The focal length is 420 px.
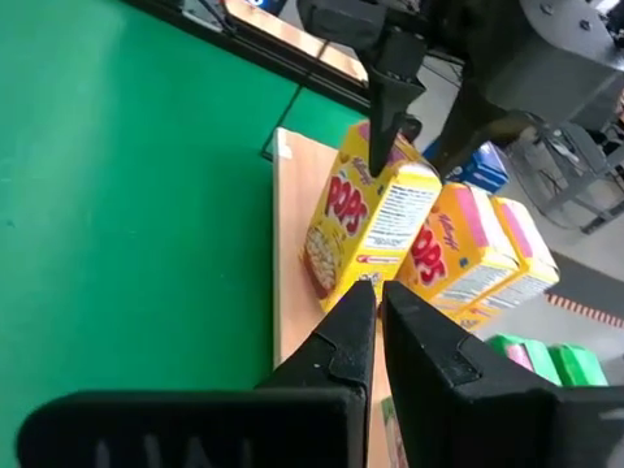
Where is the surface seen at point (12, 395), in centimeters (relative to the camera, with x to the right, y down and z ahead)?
(-17.0, 9.2, 25.3)

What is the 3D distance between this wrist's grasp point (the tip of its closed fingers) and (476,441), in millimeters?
59

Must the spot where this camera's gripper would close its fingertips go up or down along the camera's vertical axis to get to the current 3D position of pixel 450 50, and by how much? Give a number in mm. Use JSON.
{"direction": "up", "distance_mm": 112}

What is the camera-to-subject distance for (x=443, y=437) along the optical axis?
0.060 metres

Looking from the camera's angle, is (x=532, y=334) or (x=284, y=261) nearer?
(x=284, y=261)

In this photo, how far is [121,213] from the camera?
0.359 m

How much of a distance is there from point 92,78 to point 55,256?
0.218 meters

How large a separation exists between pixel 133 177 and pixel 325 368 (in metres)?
0.369

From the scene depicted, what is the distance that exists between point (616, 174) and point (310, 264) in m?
4.000

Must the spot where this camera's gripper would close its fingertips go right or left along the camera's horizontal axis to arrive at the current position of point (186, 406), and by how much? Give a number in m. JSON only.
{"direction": "left", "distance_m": 0.030}

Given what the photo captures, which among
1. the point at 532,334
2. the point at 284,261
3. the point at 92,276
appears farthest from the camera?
the point at 532,334

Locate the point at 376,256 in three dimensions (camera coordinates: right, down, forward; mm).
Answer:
(47, 16, 299)

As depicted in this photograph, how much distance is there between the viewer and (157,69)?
500 mm

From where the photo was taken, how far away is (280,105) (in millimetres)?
582

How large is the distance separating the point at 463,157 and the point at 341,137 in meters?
0.371

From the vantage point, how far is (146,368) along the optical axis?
0.964 ft

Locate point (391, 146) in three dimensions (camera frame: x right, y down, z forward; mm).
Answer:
(48, -52, 248)

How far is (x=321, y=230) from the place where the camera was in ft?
1.093

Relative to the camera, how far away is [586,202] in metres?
3.193

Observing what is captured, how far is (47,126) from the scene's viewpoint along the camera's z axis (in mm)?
376

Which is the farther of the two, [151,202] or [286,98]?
[286,98]

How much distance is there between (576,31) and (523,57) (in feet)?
0.068

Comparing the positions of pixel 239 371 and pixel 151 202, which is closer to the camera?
pixel 239 371

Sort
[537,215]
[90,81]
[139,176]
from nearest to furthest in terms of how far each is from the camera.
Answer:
[139,176] → [90,81] → [537,215]

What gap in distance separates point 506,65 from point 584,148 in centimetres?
343.8

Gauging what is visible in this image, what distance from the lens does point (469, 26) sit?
0.192 meters

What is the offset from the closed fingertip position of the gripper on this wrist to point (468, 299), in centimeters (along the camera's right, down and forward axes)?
(10.2, 3.2, 20.8)
